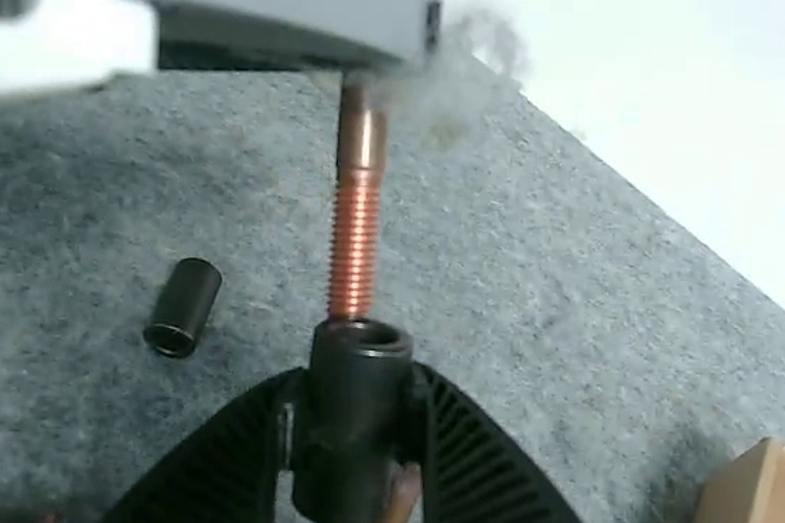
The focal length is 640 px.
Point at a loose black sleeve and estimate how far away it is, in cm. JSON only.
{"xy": [181, 308], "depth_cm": 21.3}
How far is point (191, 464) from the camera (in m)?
0.094
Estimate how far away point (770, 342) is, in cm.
38.1
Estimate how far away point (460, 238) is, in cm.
32.6
